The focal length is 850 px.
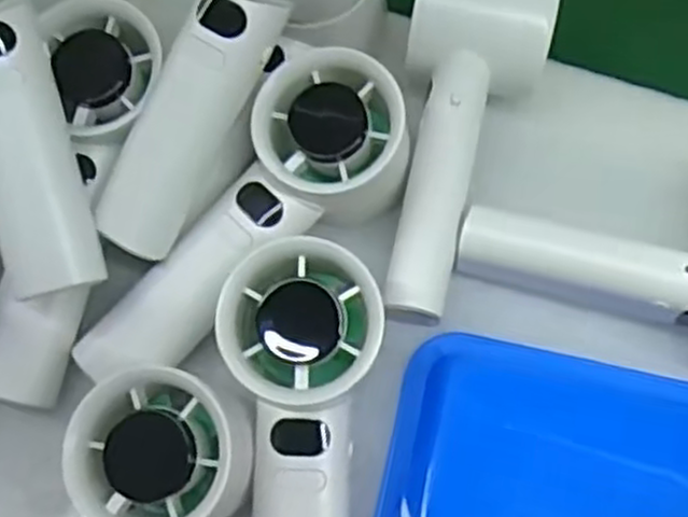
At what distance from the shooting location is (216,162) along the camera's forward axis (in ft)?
1.07

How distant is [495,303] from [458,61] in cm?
9.9

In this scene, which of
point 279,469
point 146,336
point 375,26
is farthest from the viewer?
point 375,26

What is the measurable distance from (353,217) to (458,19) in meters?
0.09

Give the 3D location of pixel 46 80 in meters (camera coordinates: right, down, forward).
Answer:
(-0.109, -0.066, 0.311)

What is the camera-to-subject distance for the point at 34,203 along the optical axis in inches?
11.73

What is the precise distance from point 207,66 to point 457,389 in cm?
15.8

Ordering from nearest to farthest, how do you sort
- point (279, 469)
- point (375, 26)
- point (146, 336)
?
point (279, 469), point (146, 336), point (375, 26)

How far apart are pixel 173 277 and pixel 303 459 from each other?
0.09 metres

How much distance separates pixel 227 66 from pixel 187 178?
45mm

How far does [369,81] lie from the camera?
324 millimetres

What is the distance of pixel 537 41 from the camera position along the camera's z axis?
0.34m

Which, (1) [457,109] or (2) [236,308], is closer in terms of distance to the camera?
(2) [236,308]

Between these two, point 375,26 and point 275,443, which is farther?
point 375,26

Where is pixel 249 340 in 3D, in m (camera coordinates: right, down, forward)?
(-0.033, 0.029, 0.298)

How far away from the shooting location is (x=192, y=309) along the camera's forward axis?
0.33 metres

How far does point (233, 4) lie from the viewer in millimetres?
299

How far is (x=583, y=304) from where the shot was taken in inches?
13.43

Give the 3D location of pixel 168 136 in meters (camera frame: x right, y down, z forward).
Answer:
(-0.065, -0.045, 0.314)

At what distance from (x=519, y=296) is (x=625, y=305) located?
0.136 ft

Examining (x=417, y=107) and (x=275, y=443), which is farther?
(x=417, y=107)

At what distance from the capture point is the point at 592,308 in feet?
1.11

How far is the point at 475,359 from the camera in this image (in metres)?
0.34
